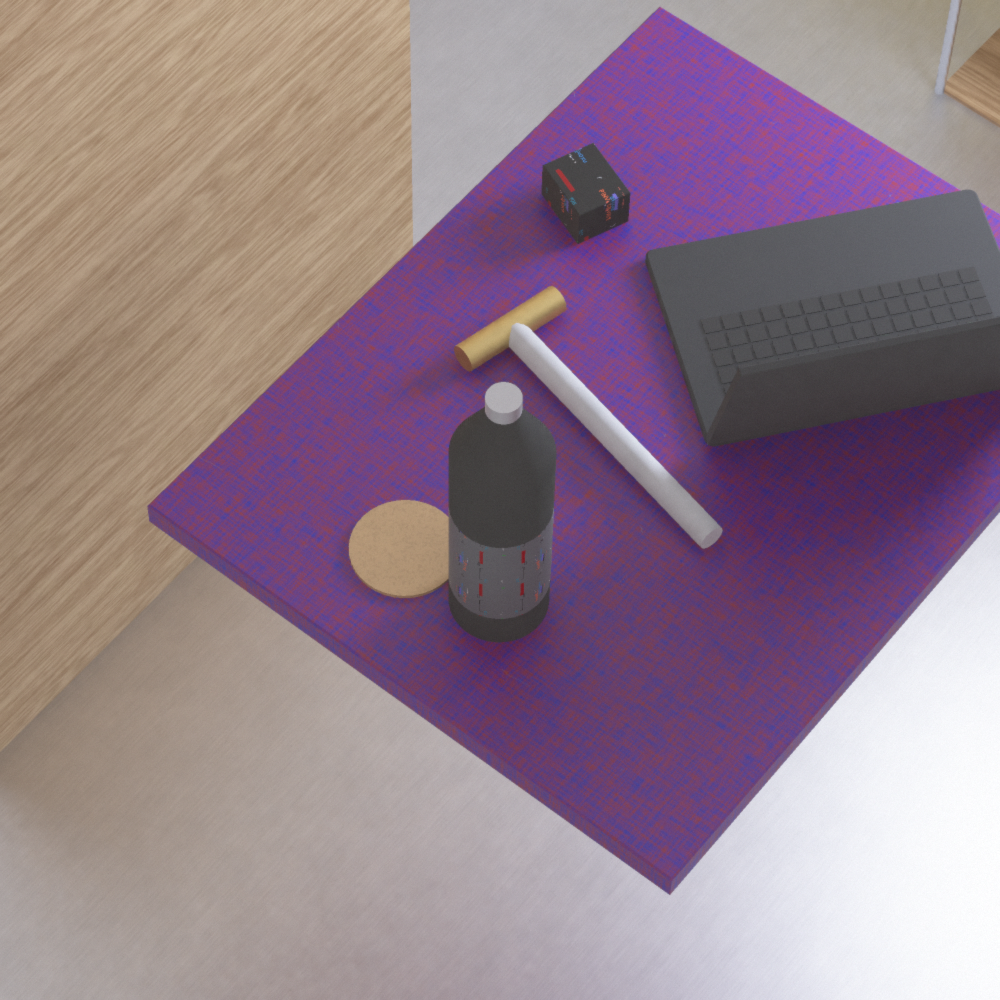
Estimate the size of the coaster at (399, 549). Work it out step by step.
Actual span ≈ 8.6 cm
Edges: (349, 549), (447, 549)
Span in the image = 447 − 349 = 98 px
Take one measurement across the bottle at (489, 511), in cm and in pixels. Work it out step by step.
Actual span ≈ 8.7 cm
Edges: (448, 511), (553, 512)
Span in the image = √((553 − 448)² + (512 − 511)²) = 105 px
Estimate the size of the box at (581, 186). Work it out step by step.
Actual span ≈ 8.1 cm
Edges: (560, 157), (611, 228)
Span in the image = √((611 − 560)² + (228 − 157)²) = 87 px
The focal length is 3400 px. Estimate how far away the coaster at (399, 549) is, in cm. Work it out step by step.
Distance = focal length × actual span ÷ span in the image = 3400 × 8.6 ÷ 98 = 298.4 cm
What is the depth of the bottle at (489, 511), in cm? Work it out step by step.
Distance = focal length × actual span ÷ span in the image = 3400 × 8.7 ÷ 105 = 281.7 cm
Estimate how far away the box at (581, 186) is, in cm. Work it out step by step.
Distance = focal length × actual span ÷ span in the image = 3400 × 8.1 ÷ 87 = 316.6 cm
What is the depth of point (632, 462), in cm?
301.8
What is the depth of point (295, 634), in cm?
395.6
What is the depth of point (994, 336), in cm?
291.7
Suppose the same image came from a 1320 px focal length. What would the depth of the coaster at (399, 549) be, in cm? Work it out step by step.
Distance = focal length × actual span ÷ span in the image = 1320 × 8.6 ÷ 98 = 115.8 cm
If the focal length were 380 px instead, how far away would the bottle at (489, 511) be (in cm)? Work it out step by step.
Distance = focal length × actual span ÷ span in the image = 380 × 8.7 ÷ 105 = 31.5 cm
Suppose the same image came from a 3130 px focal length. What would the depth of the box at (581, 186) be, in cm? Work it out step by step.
Distance = focal length × actual span ÷ span in the image = 3130 × 8.1 ÷ 87 = 291.4 cm
